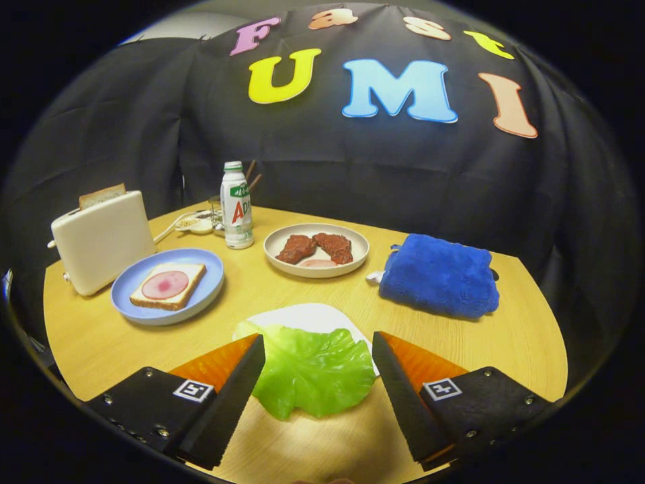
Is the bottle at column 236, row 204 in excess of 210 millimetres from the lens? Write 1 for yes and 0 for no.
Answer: 1
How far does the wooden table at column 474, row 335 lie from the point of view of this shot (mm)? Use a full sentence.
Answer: Judging by eye, the wooden table at column 474, row 335 is 216 millimetres from the camera.
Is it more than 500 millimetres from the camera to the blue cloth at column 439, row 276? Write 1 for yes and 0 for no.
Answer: 0
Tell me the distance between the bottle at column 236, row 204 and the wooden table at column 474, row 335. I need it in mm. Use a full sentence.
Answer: The estimated distance from the wooden table at column 474, row 335 to the bottle at column 236, row 204 is 479 millimetres.
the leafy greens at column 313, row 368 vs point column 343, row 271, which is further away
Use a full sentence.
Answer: Given the leafy greens at column 313, row 368 and point column 343, row 271, the farther one from the lens is point column 343, row 271.
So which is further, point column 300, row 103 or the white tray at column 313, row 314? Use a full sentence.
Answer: Measured from the camera, the farther of point column 300, row 103 and the white tray at column 313, row 314 is point column 300, row 103.
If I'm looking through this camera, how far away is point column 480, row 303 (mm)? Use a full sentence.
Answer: The camera is separated from point column 480, row 303 by 235 millimetres.
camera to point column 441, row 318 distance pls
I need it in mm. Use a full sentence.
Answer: Point column 441, row 318 lies at roughly 259 millimetres from the camera.
